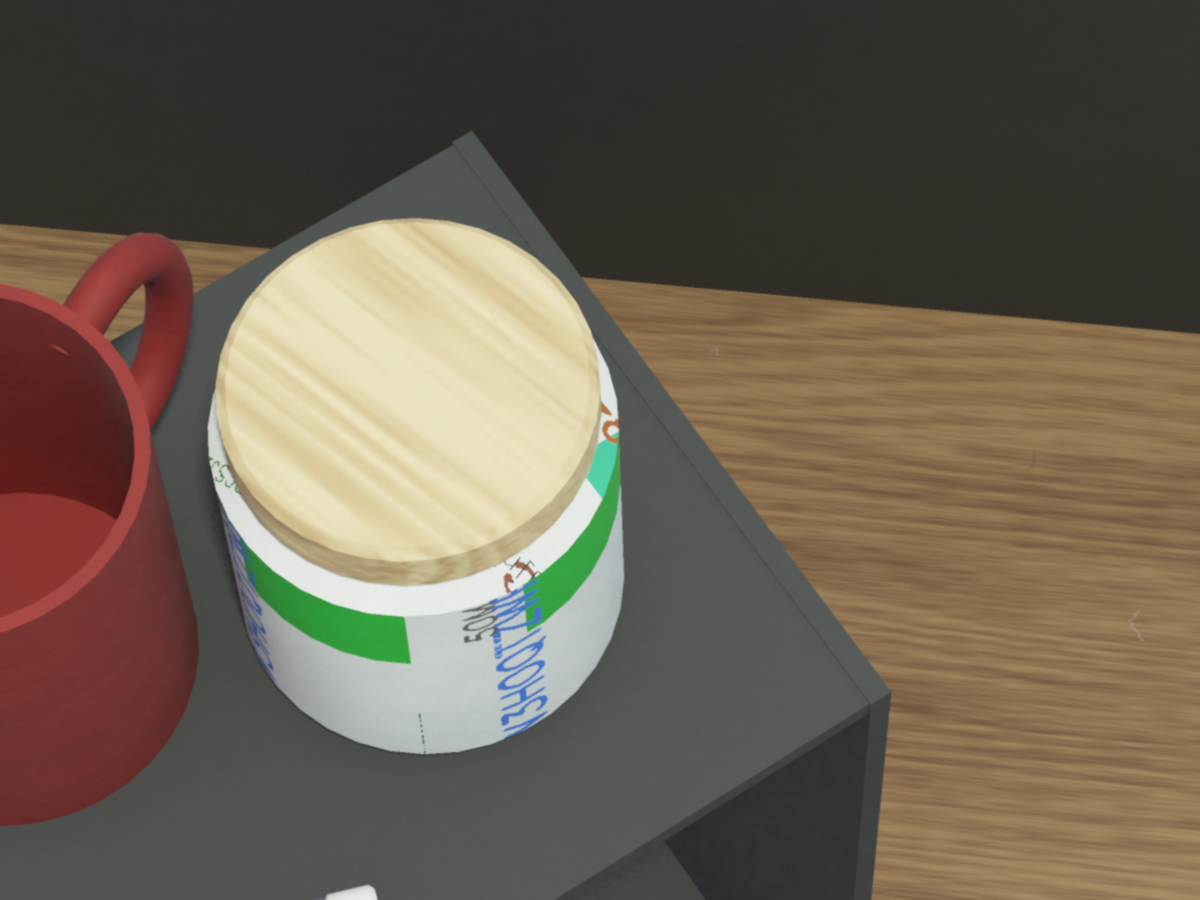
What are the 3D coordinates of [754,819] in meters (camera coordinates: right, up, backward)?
(0.037, -0.089, -1.084)

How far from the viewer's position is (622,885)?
3.884 feet

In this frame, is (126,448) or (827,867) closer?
(126,448)

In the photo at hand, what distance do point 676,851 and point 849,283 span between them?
0.17m

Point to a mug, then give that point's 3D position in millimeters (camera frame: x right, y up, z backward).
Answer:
(58, 504), at (-114, -12, -955)

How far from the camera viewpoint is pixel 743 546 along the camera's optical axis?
3.125 ft

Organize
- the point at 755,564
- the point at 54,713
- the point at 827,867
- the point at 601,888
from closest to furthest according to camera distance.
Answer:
1. the point at 54,713
2. the point at 755,564
3. the point at 827,867
4. the point at 601,888

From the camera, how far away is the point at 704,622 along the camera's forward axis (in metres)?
0.94

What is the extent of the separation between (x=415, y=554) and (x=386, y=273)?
0.196 feet

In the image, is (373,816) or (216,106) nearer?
(373,816)

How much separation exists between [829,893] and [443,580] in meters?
0.23

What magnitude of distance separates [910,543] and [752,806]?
0.562ft

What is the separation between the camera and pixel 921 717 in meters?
1.21

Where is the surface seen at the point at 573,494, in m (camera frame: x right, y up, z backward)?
(-0.005, -0.009, -0.865)

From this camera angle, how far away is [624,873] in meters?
1.19

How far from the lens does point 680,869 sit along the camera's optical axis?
3.889ft

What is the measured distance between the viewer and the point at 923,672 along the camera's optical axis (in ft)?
3.98

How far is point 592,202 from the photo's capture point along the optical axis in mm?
1231
